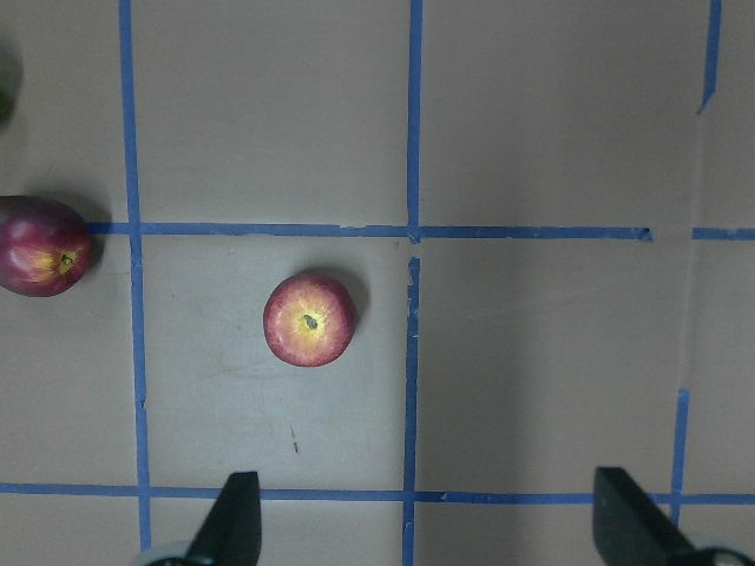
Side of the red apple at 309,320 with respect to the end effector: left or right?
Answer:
Left.
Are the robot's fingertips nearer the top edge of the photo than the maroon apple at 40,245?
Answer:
No.
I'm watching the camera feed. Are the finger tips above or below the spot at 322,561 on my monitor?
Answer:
Above.
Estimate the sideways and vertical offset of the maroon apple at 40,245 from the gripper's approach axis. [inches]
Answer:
10.7 inches left; 2.4 inches up.
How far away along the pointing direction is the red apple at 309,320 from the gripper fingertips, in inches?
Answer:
10.3 inches.
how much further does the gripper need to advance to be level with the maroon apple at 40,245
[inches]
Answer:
10.4 inches.
